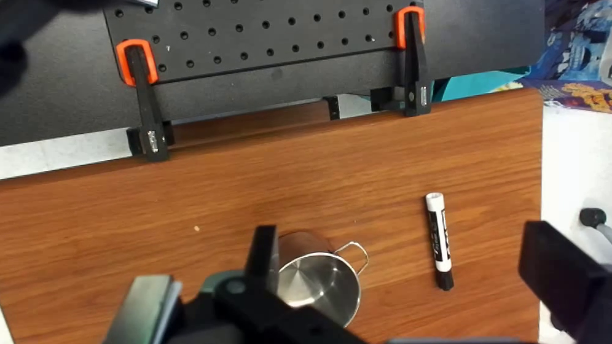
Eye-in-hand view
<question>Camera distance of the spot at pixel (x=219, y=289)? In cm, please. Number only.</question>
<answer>11.3</answer>
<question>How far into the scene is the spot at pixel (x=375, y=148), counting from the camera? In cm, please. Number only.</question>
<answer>48.8</answer>
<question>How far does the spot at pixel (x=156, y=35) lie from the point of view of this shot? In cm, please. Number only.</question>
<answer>42.0</answer>
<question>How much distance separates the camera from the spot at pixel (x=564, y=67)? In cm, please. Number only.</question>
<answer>111.5</answer>
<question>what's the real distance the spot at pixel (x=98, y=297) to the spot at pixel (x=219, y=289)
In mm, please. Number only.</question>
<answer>398</answer>
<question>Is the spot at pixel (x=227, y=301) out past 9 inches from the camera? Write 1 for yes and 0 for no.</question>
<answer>0</answer>
